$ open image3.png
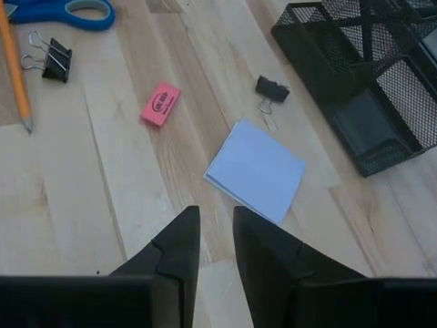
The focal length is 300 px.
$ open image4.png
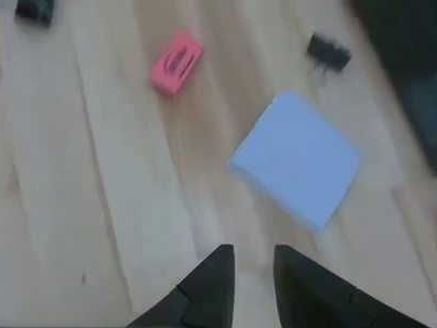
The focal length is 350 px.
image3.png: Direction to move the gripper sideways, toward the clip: left.
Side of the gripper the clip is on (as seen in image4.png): right
